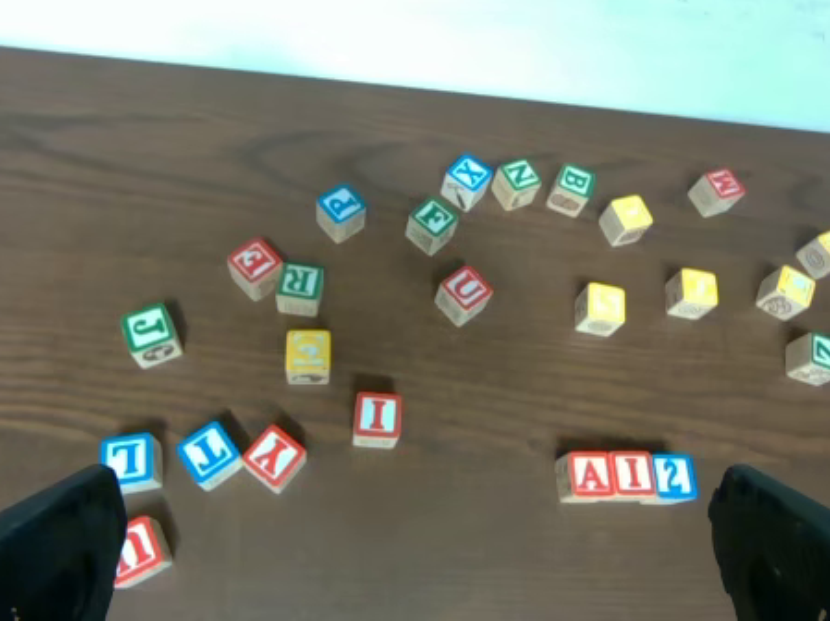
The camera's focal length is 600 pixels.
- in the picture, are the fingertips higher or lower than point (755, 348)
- lower
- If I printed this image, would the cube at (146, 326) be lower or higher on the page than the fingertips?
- higher
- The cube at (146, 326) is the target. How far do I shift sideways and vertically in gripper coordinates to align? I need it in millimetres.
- left by 183 mm / down by 132 mm
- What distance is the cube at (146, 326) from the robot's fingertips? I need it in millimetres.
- approximately 366 mm
